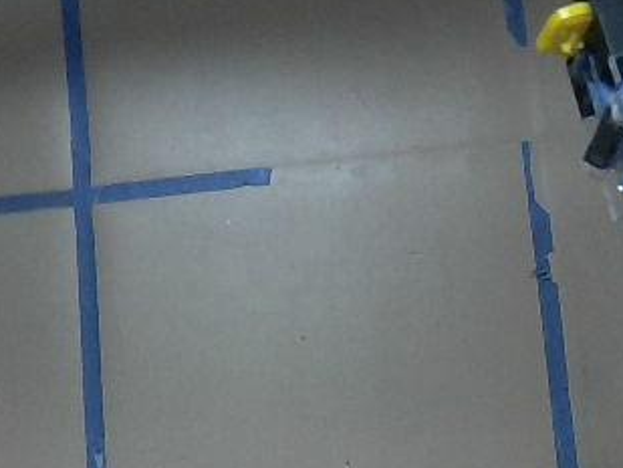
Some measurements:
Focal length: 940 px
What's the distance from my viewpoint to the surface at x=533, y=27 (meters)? ~0.499 metres
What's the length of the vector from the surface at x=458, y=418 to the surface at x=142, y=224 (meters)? ~0.195 metres
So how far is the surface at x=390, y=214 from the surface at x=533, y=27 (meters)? ~0.125 metres
